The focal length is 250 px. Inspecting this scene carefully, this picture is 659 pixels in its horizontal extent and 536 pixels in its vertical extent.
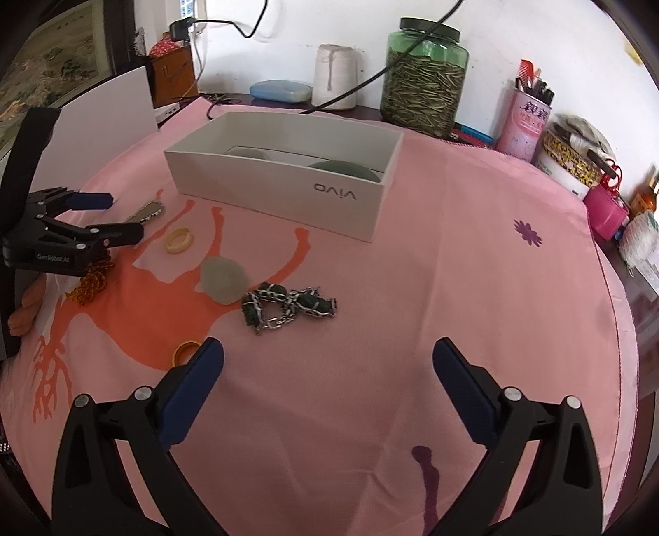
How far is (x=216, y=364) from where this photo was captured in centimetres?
10.1

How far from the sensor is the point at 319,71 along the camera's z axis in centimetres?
30.8

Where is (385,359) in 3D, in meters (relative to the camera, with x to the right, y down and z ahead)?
(0.028, 0.044, 0.117)

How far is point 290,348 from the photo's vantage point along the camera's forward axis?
120 millimetres

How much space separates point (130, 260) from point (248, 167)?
0.12 m

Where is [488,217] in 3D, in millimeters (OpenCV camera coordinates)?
(145, -47, 192)

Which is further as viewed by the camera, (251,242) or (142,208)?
(142,208)

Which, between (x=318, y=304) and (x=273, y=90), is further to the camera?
(x=273, y=90)

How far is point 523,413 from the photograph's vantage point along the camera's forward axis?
5.1 centimetres

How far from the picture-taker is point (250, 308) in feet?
0.41

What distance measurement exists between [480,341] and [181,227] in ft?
0.72

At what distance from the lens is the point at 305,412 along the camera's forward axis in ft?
0.33

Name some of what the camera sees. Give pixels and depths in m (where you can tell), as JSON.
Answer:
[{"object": "cream-yellow ring", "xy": [180, 241]}, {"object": "white open cardboard box", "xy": [284, 198], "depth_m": 0.163}, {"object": "small orange ring", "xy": [183, 351]}, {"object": "pale green flat round stone", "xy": [225, 278], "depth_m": 0.145}]

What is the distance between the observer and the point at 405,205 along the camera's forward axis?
0.19 meters

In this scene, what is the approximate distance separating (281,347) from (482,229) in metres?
0.18

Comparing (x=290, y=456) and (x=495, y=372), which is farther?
(x=495, y=372)

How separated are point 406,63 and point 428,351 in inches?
13.19

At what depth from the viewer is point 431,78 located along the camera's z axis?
0.23 meters
